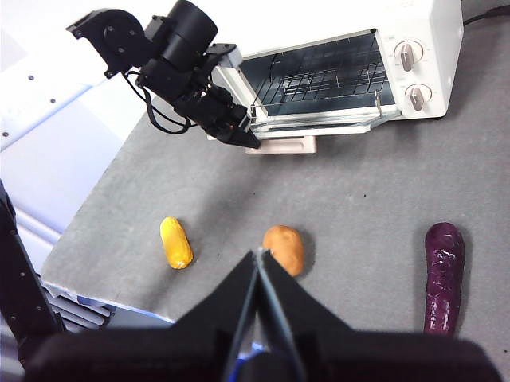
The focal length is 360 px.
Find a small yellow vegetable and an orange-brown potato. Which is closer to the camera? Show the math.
Small yellow vegetable: pixel (176, 246), depth ~ 65.7 cm
Orange-brown potato: pixel (282, 239), depth ~ 52.9 cm
Depths: 52.9 < 65.7
Closer to the camera: orange-brown potato
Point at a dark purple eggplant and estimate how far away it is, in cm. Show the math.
Pixel: (443, 239)
Edges: (427, 279), (461, 279)
Apparent size = 461 - 427 = 34 px
Actual size ~ 3.8 cm
Distance = focal length * actual size / apparent size = 360 * 3.8 / 34 = 40.2 cm
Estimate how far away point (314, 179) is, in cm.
64.0
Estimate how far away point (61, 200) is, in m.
1.57
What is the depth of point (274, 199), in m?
0.66
